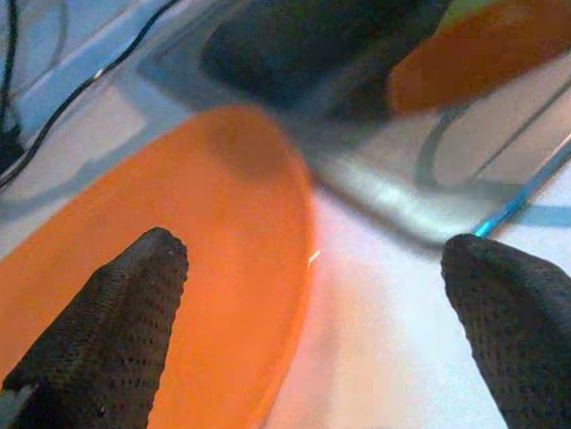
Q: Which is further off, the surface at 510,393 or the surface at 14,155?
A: the surface at 14,155
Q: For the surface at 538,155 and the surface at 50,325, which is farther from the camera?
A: the surface at 538,155
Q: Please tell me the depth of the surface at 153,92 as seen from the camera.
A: 388 millimeters
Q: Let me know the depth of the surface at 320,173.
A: 214 millimeters
